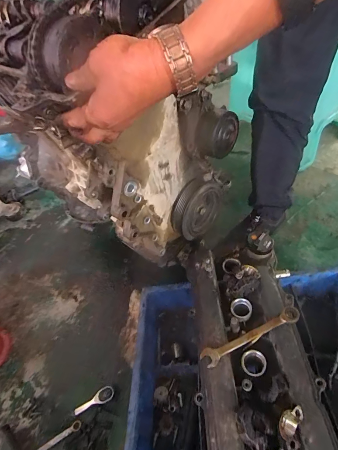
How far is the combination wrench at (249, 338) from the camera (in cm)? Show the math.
Edge pixels: (201, 359), (298, 310)
Real size across the view ~ 16.7 cm
Size in pixels = sqrt((298 - 201)**2 + (359 - 310)**2) = 109 px
Focal length ~ 270 px
Distance = focal length * real size / size in pixels = 270 * 16.7 / 109 = 41.4 cm
